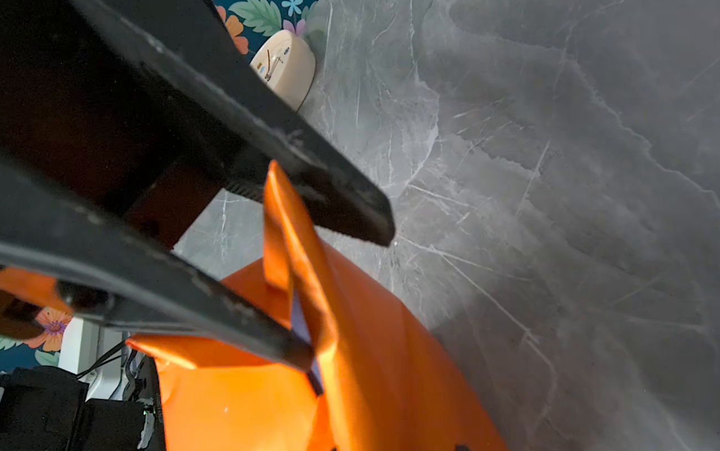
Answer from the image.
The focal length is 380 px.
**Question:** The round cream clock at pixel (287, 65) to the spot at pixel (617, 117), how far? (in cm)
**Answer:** 38.9

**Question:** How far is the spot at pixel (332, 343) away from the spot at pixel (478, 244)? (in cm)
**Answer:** 18.6

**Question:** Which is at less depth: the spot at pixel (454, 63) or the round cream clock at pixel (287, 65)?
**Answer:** spot at pixel (454, 63)

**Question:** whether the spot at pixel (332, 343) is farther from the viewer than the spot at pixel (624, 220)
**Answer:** no

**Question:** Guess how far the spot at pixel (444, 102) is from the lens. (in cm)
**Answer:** 31.8

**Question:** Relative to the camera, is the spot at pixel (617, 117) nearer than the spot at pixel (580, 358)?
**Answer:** no

